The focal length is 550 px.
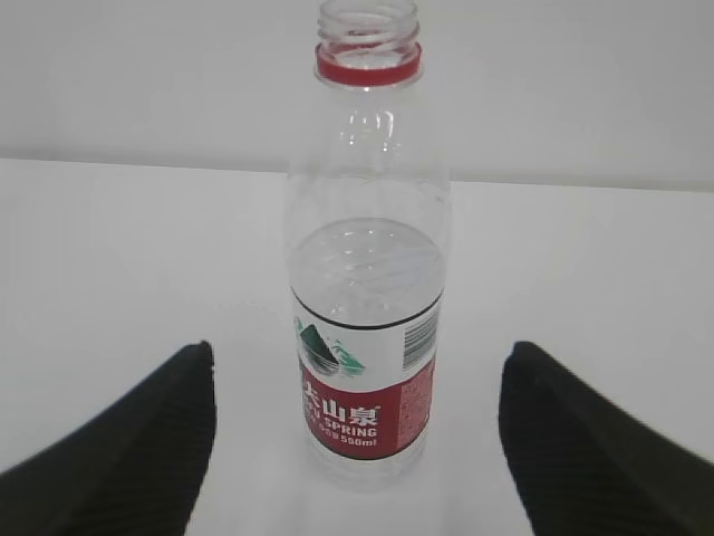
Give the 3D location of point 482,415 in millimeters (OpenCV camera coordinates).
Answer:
(69, 95, 311)

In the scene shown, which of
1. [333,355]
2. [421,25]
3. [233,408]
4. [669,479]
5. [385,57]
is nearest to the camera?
[669,479]

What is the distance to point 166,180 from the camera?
1.656 ft

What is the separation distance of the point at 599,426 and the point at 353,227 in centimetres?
11.7

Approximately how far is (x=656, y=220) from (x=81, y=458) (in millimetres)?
475

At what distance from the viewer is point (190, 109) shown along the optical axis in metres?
0.494

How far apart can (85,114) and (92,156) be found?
0.047 m

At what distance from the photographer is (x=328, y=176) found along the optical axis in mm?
181

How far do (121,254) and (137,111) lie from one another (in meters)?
0.150

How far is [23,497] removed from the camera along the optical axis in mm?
66

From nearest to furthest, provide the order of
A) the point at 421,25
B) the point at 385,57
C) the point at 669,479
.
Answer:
the point at 669,479, the point at 385,57, the point at 421,25

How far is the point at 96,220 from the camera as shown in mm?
458

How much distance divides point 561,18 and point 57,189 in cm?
44.4

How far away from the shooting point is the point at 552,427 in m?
0.092

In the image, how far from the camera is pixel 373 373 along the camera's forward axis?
0.701 ft

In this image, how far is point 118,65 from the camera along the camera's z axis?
0.472 m

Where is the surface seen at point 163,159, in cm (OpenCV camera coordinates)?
(-19.0, -8.6, 53.2)

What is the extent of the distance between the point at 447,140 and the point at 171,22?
0.249 m

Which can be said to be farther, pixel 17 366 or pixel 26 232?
pixel 26 232

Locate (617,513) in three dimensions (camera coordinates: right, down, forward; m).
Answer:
(0.034, 0.035, 0.073)

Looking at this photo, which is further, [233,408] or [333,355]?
[233,408]

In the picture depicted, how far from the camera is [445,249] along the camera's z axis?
16.66 inches

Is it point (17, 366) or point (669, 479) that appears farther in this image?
point (17, 366)
